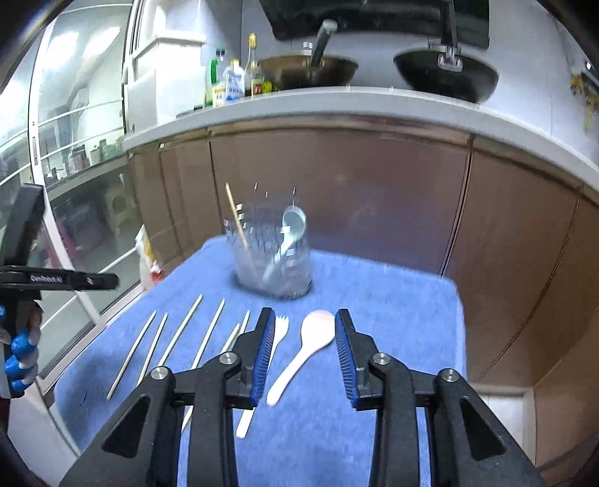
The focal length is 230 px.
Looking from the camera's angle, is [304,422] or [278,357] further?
[278,357]

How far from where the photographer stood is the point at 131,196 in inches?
37.47

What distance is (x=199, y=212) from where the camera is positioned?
63.8cm

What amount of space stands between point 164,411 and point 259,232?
34.4 centimetres

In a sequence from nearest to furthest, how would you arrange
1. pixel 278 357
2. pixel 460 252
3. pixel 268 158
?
1. pixel 278 357
2. pixel 460 252
3. pixel 268 158

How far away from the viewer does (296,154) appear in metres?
0.43

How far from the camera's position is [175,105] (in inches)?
21.72

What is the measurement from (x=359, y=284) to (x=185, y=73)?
855 millimetres

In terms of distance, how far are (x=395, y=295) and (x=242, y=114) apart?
0.48m

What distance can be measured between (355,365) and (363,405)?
0.053ft

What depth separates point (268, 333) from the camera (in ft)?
0.33

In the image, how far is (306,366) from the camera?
28.3cm

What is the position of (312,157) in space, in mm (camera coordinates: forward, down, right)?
(419, -190, 14)

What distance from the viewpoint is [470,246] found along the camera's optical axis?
1.215 ft

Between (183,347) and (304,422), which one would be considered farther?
(183,347)

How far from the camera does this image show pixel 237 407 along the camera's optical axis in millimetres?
65

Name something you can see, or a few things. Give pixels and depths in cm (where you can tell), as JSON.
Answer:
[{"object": "clear jar", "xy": [273, 259]}, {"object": "blue mat", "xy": [393, 318], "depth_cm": 34.3}, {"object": "glass door", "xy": [75, 150]}, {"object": "white spoon", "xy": [303, 350], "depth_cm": 29.4}, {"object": "white fork", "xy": [279, 333]}, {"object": "white counter", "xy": [337, 101], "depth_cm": 33.4}]

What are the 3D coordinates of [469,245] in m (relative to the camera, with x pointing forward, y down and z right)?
(0.371, -0.019, 0.323)
